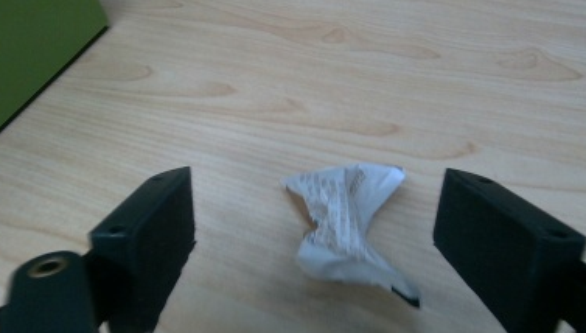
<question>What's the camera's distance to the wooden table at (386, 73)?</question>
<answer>Approximately 17.9 cm.</answer>
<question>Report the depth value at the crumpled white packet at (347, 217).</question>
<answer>Its depth is about 10.6 cm.</answer>
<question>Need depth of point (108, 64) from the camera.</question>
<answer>Depth: 19.1 cm.</answer>
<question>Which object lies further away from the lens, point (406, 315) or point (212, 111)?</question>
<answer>Farther: point (212, 111)</answer>
